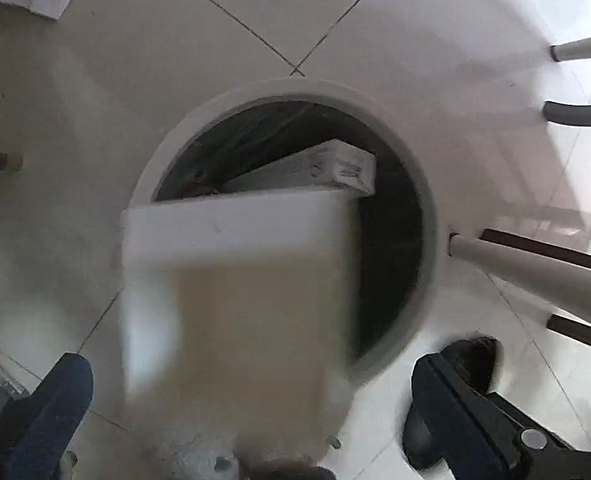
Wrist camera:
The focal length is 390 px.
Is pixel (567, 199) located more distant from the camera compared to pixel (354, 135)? yes
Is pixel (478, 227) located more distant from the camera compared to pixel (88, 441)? yes
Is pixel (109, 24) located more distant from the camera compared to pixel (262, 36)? no
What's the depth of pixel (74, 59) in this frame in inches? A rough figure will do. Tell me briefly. About 17 in from the camera.
